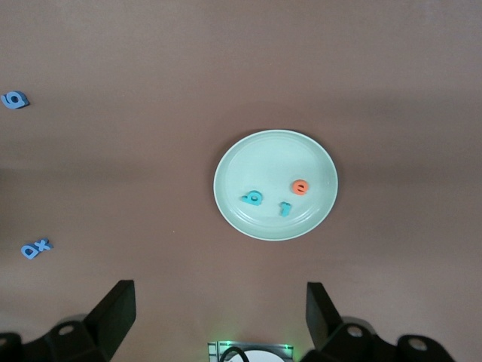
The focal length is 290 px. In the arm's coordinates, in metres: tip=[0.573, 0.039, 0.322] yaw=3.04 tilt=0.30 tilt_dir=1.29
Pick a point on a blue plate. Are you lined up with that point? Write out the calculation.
Blue plate: at (268, 160)
Going straight down, the gripper lands at: (244, 141)
Offset right in the picture ≈ 0.039 m
Offset up in the picture ≈ -0.034 m
Picture right, in the arm's axes = (cos(yaw), sin(yaw)) = (cos(3.04), sin(3.04)) = (-0.995, 0.101)
Picture up, in the arm's axes = (-sin(yaw), cos(yaw)) = (-0.101, -0.995)
Move = offset right · picture right + offset up · picture up = 0.039 · (-0.995, 0.101) + (-0.034) · (-0.101, -0.995) = (-0.035, 0.038) m
Target = tip + move = (0.573, 0.039) + (-0.035, 0.038) = (0.538, 0.077) m
Length of the move = √((-0.035)² + 0.038²) = 0.052 m
Lined up (within 0.02 m)? 0.052 ≥ 0.02, so no
